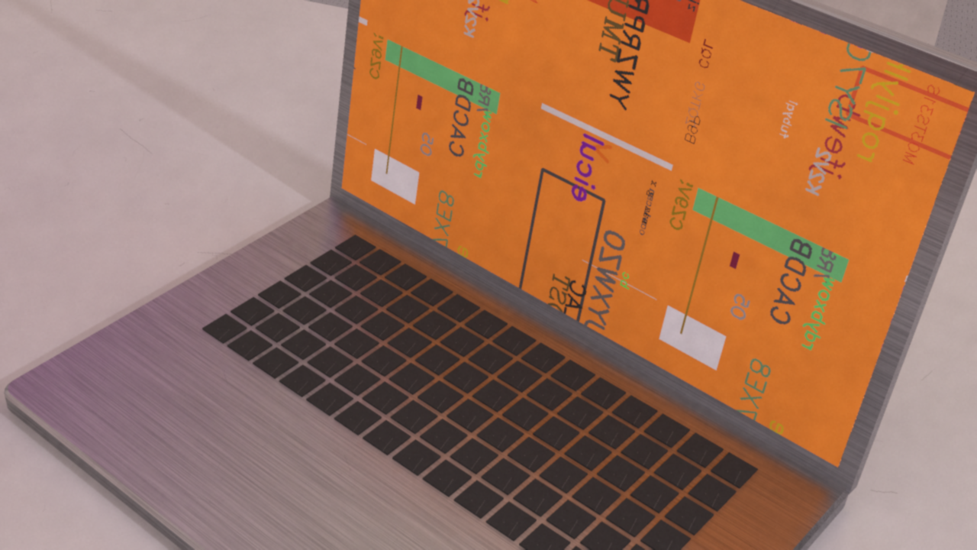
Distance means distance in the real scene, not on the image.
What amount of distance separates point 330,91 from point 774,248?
393 mm

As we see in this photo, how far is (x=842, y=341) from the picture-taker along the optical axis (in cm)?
60.5

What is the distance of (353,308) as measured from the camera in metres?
0.712

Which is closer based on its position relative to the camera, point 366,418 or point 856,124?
point 856,124

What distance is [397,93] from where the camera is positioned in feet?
2.397

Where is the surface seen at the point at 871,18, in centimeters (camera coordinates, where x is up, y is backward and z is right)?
(35.0, -185.8, 52.3)

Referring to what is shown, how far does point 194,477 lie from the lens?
0.616 m

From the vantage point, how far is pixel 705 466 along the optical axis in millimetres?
636

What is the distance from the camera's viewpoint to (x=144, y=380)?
2.177ft

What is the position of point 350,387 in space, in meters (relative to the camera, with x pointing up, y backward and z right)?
(-0.055, -0.665, -0.067)

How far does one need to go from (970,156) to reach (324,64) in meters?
0.507

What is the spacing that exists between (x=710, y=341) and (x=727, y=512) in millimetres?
84

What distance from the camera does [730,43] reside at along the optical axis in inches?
23.29

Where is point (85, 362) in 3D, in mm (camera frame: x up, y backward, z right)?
(-43, -671, -199)

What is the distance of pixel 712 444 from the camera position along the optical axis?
647 mm

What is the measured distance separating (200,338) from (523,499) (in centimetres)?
19.2

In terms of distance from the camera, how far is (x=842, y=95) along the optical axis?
1.857 ft

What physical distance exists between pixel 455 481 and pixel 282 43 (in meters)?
0.441

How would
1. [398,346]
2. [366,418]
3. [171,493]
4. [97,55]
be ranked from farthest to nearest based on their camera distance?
1. [97,55]
2. [398,346]
3. [366,418]
4. [171,493]

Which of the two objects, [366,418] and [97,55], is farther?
[97,55]

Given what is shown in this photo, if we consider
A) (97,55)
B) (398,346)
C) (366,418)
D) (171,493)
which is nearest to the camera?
(171,493)

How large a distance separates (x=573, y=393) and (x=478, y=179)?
0.125 m
